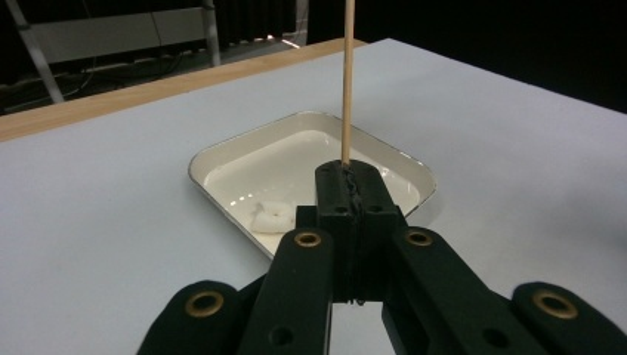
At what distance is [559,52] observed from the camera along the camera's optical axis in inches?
28.94

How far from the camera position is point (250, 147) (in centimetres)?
28.3

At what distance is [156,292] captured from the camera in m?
0.18

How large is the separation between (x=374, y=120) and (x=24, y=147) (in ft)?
1.07

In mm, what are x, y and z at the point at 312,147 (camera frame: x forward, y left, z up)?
(300, 1, 29)

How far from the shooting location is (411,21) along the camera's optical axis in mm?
982

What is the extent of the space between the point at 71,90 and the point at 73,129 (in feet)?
5.55

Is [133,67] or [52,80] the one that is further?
[133,67]

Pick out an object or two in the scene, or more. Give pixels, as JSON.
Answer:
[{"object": "thin wooden skewer", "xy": [345, 73]}]

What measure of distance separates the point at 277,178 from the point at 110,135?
6.59 inches

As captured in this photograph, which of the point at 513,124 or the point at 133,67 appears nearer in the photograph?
the point at 513,124

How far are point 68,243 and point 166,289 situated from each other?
0.251 feet

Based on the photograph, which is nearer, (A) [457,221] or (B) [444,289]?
(B) [444,289]

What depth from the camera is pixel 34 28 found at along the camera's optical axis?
1.24 m

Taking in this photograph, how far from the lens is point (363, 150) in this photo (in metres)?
0.29

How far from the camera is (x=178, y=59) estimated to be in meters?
2.02

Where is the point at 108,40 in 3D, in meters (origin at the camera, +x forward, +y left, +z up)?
(1.413, 0.909, 0.609)

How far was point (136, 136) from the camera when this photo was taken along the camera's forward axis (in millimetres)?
296
